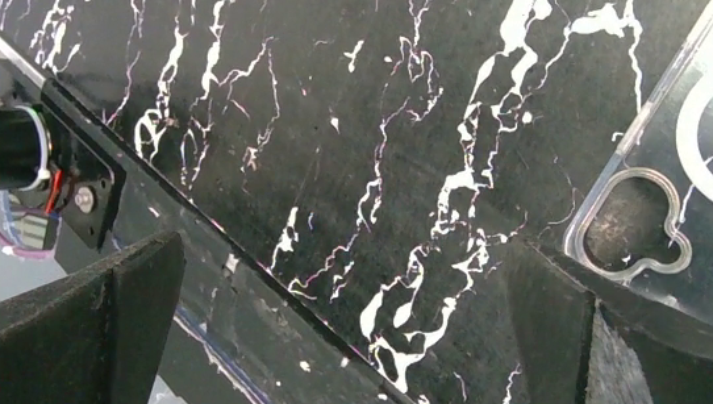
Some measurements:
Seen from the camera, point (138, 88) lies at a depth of 37.8 cm.
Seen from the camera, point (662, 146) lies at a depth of 20.1 cm.
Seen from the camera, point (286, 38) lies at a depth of 29.9 cm.
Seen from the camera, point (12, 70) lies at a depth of 47.1 cm.
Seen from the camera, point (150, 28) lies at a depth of 36.3 cm.
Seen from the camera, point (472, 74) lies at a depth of 24.0 cm.
